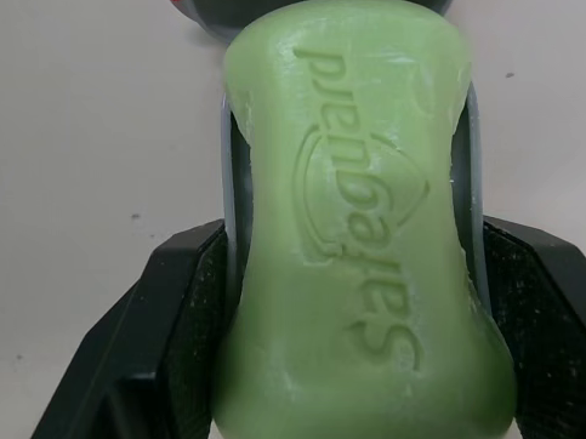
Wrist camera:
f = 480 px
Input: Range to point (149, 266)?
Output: around 7.7 centimetres
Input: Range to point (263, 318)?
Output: around 7.4 centimetres
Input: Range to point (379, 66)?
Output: around 8.0 centimetres
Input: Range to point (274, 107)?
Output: around 8.0 centimetres
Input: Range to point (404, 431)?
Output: around 6.8 centimetres
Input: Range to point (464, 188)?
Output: around 9.1 centimetres
